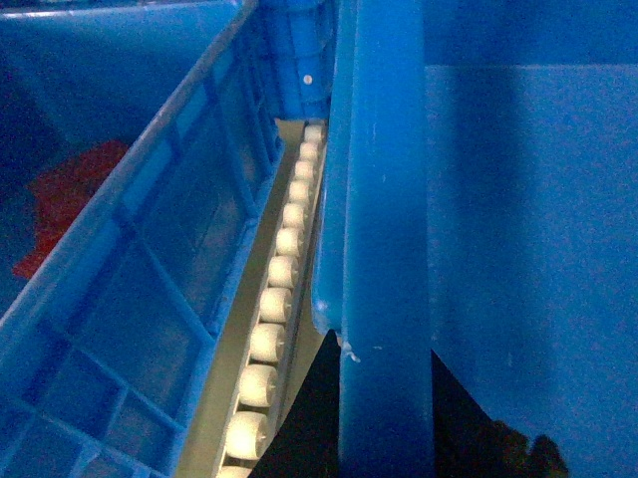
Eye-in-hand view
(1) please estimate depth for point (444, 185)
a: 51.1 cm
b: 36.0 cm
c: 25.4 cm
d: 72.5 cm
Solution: c: 25.4 cm
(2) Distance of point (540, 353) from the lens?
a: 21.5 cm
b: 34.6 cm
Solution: a: 21.5 cm
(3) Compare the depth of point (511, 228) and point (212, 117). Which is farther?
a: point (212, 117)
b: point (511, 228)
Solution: a: point (212, 117)
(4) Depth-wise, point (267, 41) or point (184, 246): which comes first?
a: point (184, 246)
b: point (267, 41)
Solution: a: point (184, 246)
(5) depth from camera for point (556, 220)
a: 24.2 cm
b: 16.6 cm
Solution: a: 24.2 cm
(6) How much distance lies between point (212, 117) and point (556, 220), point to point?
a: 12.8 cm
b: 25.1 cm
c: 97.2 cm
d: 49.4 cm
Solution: b: 25.1 cm
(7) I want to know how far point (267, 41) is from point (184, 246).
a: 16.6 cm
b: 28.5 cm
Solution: b: 28.5 cm
